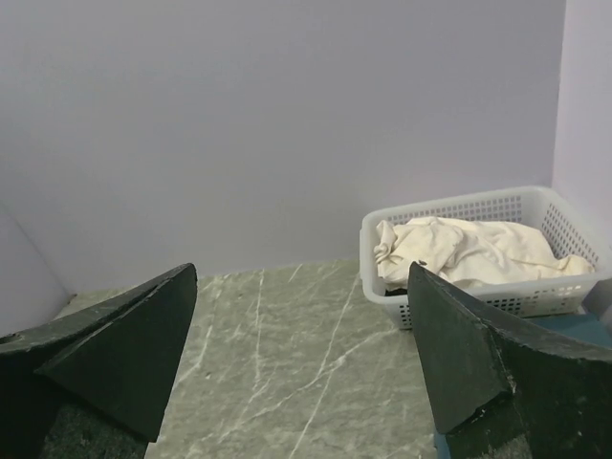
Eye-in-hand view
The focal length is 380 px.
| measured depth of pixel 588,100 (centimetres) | 53 |
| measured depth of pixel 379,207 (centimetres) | 76 |
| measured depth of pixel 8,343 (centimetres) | 7 |
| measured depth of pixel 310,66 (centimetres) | 63 |
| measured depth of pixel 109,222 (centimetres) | 87 |
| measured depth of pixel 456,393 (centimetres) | 10 |
